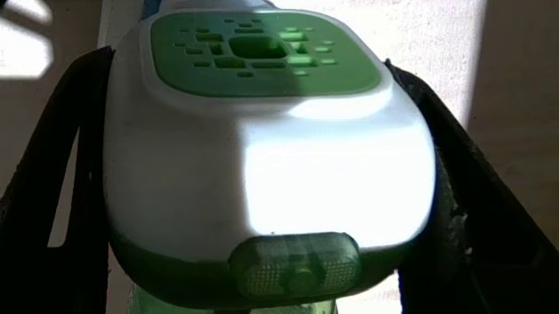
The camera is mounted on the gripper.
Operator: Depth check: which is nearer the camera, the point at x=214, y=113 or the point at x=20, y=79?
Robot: The point at x=214, y=113.
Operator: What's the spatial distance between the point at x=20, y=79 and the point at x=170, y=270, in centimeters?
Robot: 12.3 centimetres.
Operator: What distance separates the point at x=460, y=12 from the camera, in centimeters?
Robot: 21.6 centimetres.
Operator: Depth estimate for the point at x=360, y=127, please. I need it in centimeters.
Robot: 8.7 centimetres.
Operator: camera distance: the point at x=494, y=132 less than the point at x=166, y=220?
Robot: No.
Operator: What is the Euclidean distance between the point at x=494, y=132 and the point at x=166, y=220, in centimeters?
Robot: 18.6 centimetres.
